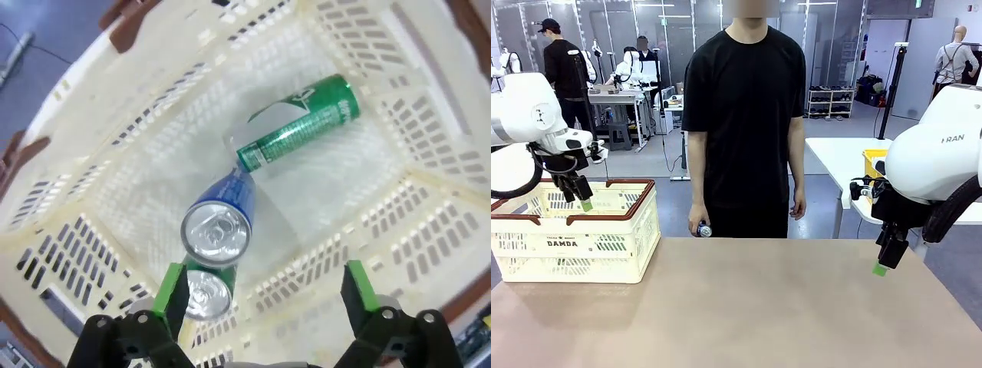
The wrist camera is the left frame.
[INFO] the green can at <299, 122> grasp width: 49 millimetres
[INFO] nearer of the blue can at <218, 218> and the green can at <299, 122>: the blue can
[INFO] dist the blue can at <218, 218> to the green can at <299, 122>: 122 millimetres
